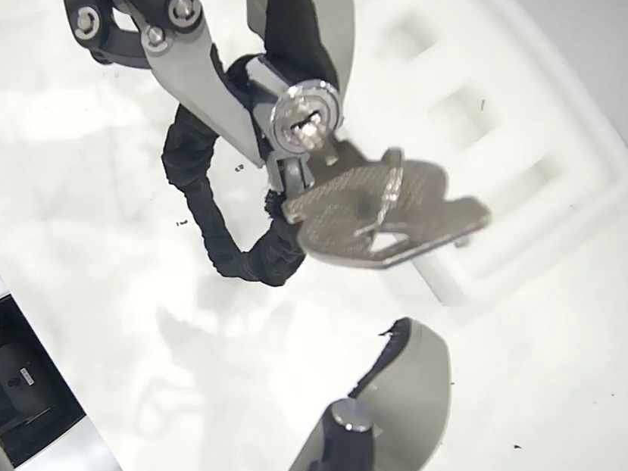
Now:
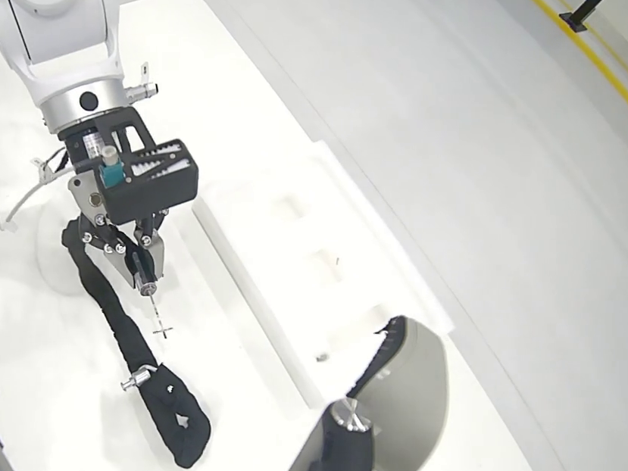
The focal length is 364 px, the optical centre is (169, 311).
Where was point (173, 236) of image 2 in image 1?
hidden
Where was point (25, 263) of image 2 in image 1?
[84, 182]
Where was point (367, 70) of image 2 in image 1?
out of view
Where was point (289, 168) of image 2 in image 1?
out of view
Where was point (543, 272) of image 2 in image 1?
out of view
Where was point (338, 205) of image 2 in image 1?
[477, 22]
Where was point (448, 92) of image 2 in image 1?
out of view
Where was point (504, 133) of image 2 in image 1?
out of view
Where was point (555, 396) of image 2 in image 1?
out of view
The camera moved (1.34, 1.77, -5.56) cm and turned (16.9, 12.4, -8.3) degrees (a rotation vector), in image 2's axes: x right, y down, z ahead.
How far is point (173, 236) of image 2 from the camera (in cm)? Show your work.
Same point in image 1: hidden, so can't triangulate
Depth by eye ~ 48.8 cm
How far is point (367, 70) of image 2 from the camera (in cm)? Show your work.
Same point in image 1: out of view, so can't triangulate
Depth by eye ~ 140.8 cm
